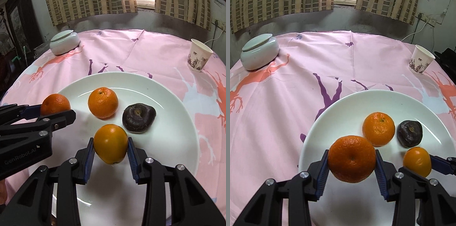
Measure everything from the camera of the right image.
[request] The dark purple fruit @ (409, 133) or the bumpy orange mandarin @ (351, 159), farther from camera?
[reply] The dark purple fruit
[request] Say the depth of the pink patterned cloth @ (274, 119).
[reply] 17.7 centimeters
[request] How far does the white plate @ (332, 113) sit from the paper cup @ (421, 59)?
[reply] 30.7 centimeters
